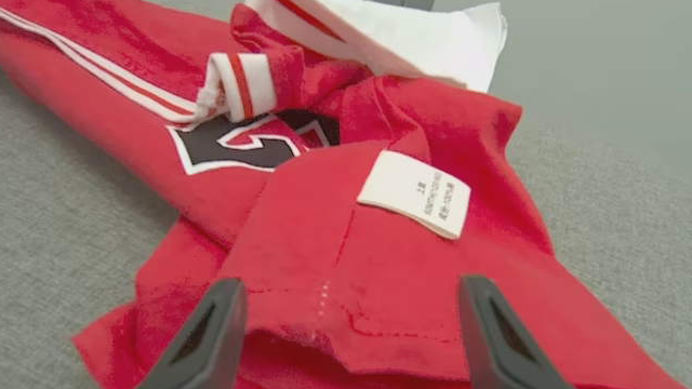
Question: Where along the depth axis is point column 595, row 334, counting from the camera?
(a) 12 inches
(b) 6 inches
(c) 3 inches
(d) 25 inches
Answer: (b)

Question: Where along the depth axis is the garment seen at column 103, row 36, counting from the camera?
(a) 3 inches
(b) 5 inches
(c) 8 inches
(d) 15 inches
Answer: (c)

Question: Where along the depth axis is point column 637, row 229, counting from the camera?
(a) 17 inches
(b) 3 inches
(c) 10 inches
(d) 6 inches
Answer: (c)

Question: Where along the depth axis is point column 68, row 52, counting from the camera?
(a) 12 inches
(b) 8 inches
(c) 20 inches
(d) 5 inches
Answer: (b)

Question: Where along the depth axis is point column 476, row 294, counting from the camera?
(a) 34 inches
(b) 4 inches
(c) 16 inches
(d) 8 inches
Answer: (b)

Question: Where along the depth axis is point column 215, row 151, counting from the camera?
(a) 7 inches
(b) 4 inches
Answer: (a)

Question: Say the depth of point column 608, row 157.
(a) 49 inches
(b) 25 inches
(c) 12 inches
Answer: (c)

